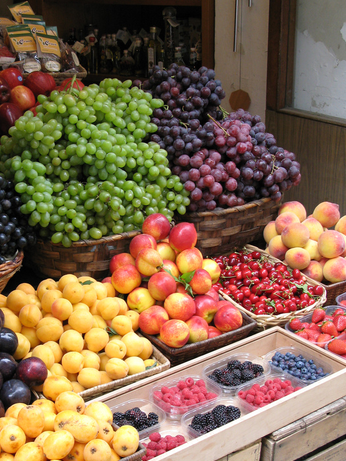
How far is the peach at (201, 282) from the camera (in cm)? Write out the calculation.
Edge pixels: (200, 268), (200, 294)
Physical span: about 9.1 cm
Span in pixels = 294 - 268 = 26 px
Focal length: about 590 px
Depth = focal length * physical span / span in pixels = 590 * 9.1 / 26 = 206.5 cm
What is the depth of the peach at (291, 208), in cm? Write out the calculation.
Edge pixels: (279, 208), (306, 216)
Physical span: about 12.3 cm
Span in pixels = sqrt((306 - 279)^2 + (216 - 208)^2) = 28 px
Depth = focal length * physical span / span in pixels = 590 * 12.3 / 28 = 259.2 cm
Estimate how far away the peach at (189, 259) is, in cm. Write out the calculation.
Edge pixels: (176, 264), (202, 256)
Physical span: about 10.0 cm
Span in pixels = sqrt((202 - 176)^2 + (264 - 256)^2) = 27 px
Depth = focal length * physical span / span in pixels = 590 * 10.0 / 27 = 218.5 cm
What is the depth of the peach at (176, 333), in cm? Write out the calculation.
Edge pixels: (159, 333), (189, 333)
Physical span: about 9.6 cm
Span in pixels = 189 - 159 = 30 px
Depth = focal length * physical span / span in pixels = 590 * 9.6 / 30 = 188.8 cm
